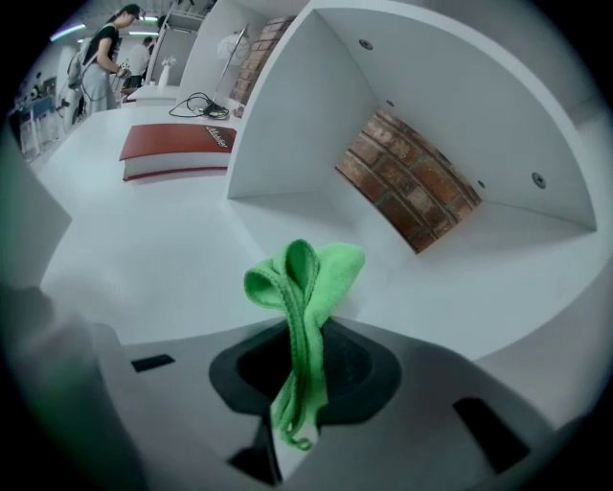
Can you tell how far the cloth is from the camera (millimeters)? ~102 millimetres
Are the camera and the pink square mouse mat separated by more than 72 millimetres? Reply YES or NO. Not in view
